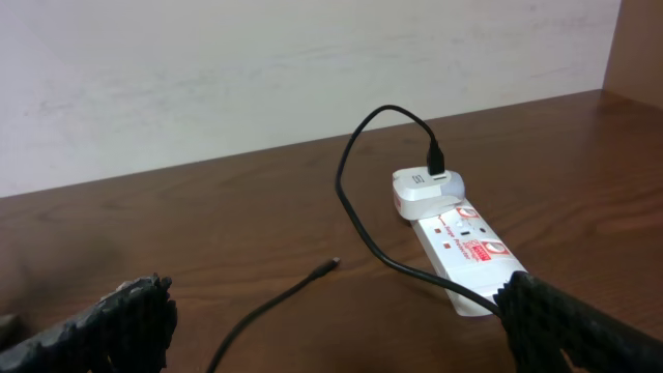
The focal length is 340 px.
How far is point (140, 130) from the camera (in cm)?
57.6
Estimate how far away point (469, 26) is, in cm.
54.6
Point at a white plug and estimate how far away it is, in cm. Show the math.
Pixel: (427, 195)
Edge pixels: (395, 197), (463, 185)
Span in pixels = √((463 − 395)² + (197 − 185)²) = 69 px
Real span ≈ 6.9 cm
Distance = focal length × real span / span in pixels = 340 × 6.9 / 69 = 34.0 cm
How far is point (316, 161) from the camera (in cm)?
54.5
